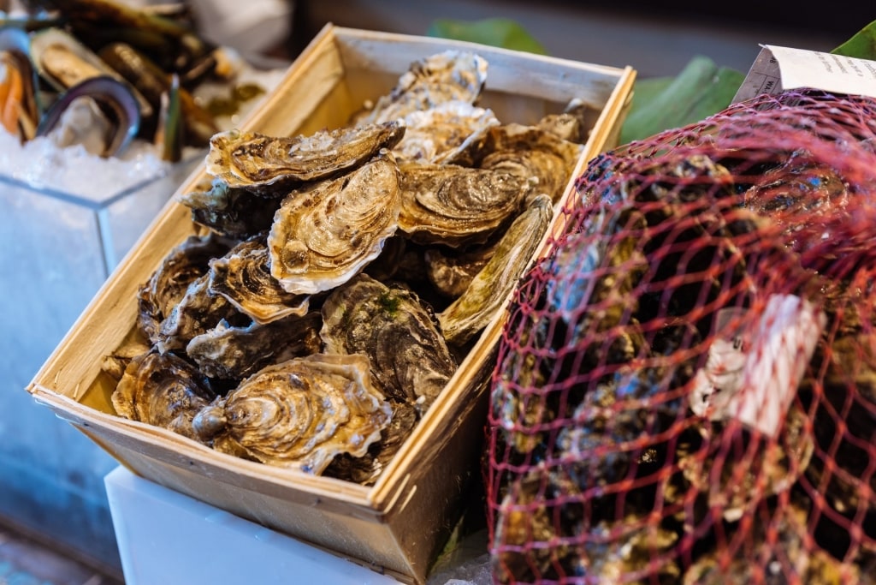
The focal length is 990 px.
the brown oyster shell near (x=298, y=413) width (real) (m): 0.056
the brown oyster shell near (x=298, y=413) end-to-end length (m): 0.094
the oyster near (x=295, y=155) long side (m): 0.109
true distance the green leaf near (x=680, y=98) to the oyster near (x=295, y=155) (m): 0.329
